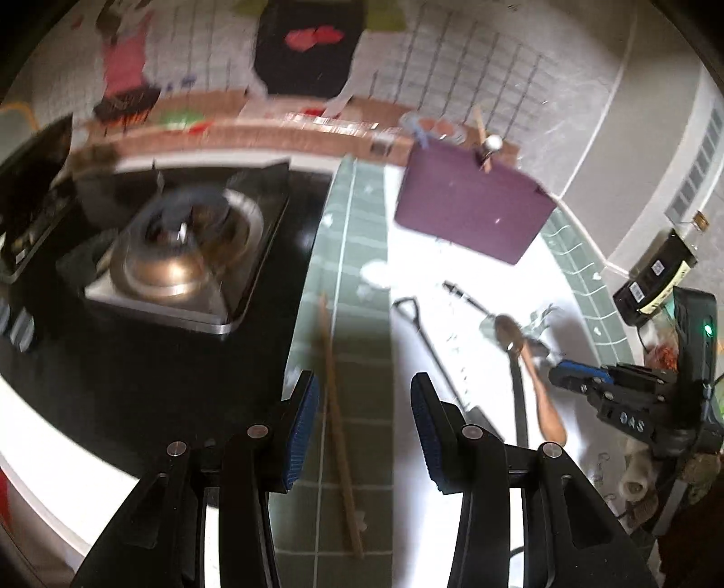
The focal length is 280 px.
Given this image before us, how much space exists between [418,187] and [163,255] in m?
0.268

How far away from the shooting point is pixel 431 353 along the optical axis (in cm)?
23.0

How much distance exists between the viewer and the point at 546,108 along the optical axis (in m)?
0.317

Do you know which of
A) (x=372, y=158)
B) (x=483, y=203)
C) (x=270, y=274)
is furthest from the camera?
(x=372, y=158)

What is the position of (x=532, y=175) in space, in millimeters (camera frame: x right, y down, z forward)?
(336, -258, 433)

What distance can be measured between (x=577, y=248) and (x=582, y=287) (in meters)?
0.082

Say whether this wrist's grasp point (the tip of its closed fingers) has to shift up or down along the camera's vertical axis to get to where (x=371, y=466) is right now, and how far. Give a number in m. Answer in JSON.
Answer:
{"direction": "down", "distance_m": 0.073}

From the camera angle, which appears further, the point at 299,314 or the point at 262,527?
the point at 299,314

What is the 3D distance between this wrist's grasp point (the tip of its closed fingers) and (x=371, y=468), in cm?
8.1

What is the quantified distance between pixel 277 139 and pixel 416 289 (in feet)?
1.171

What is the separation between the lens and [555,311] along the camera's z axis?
30.5 centimetres

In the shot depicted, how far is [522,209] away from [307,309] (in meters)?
0.264

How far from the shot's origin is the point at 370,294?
255 millimetres

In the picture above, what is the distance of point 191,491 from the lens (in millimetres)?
52

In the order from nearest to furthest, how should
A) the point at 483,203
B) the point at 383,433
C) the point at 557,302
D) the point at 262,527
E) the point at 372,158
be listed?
the point at 262,527, the point at 383,433, the point at 483,203, the point at 557,302, the point at 372,158

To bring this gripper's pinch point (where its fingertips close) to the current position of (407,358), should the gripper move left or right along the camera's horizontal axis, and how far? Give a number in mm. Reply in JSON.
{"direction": "right", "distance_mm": 36}

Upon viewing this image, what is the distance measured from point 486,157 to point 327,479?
371mm

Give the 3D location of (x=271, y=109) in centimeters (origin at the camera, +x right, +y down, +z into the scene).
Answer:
(-15.4, -33.0, 36.4)

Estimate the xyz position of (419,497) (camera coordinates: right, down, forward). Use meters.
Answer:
(0.039, 0.131, 0.155)

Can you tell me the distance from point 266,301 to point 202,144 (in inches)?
15.72

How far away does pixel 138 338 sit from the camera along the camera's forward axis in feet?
0.570

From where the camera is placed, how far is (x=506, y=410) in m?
0.207

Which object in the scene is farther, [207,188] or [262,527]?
[207,188]

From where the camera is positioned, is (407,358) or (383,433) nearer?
(383,433)

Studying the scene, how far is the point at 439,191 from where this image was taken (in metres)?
0.283

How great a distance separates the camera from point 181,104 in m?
0.324

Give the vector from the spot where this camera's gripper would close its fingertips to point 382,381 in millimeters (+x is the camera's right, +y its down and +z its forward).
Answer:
(15, 23, 75)
